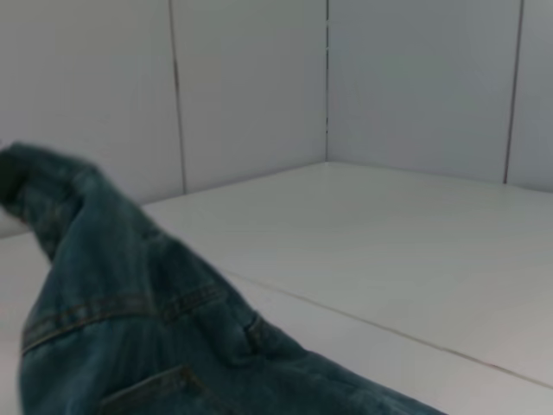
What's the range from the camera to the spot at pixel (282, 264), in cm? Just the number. 57.7
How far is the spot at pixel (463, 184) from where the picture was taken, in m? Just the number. 0.935
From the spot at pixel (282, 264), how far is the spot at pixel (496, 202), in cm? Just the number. 41.8
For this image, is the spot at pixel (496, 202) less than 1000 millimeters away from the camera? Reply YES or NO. YES
